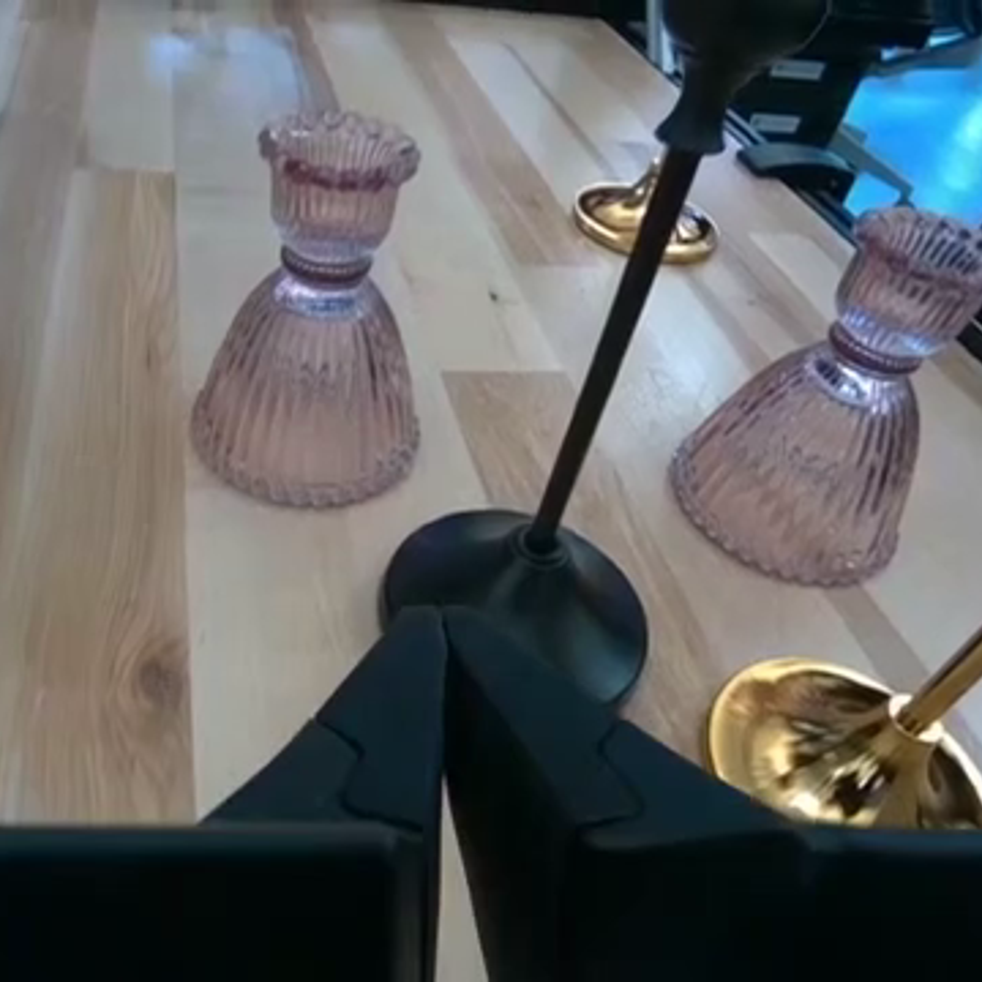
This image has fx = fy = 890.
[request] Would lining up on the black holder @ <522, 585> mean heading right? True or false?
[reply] True.
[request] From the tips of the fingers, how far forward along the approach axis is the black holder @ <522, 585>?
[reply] 0.105 m.
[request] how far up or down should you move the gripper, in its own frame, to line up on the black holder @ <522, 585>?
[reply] 0.041 m down.
